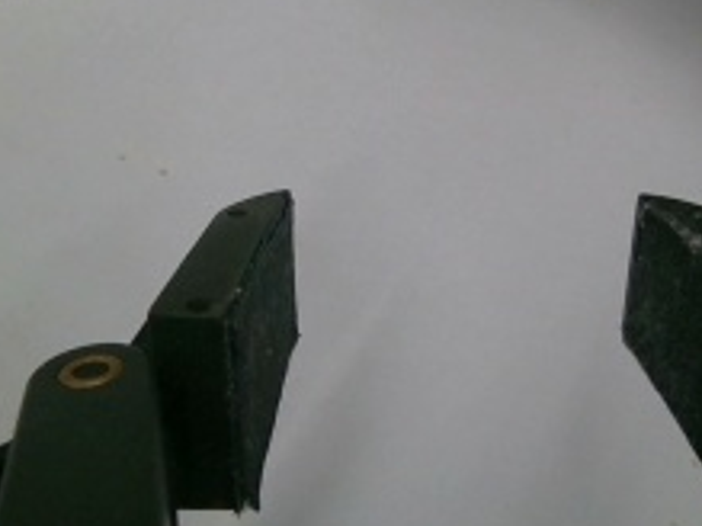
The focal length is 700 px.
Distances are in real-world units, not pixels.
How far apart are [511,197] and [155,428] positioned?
0.154 meters

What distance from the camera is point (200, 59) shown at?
0.202 meters

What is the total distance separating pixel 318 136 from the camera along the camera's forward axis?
198 millimetres

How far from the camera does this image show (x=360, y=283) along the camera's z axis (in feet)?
0.591

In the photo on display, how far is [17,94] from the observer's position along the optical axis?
0.186m

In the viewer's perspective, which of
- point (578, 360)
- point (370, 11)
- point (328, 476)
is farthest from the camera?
point (370, 11)

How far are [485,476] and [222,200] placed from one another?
0.095m

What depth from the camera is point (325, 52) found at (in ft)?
0.694

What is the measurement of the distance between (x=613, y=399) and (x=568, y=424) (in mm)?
15

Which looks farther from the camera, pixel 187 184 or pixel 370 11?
pixel 370 11

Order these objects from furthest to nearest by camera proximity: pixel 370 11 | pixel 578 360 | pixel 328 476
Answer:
pixel 370 11, pixel 578 360, pixel 328 476

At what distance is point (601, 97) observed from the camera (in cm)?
22.5

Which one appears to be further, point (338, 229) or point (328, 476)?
point (338, 229)

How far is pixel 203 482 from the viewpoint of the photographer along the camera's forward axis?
0.078m

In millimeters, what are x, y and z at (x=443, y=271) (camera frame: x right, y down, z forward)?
(25, 2, 186)

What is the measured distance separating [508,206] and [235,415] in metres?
0.140

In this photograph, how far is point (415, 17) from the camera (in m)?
0.225

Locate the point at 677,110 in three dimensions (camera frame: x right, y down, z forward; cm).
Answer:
(11.2, -5.2, 22.9)

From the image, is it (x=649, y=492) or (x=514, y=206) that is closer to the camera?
(x=649, y=492)

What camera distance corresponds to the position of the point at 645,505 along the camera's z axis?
16.8cm

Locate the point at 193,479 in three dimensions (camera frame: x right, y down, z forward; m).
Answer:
(-0.017, 0.023, 0.078)

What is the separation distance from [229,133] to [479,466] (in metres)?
0.109

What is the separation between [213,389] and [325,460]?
0.296ft
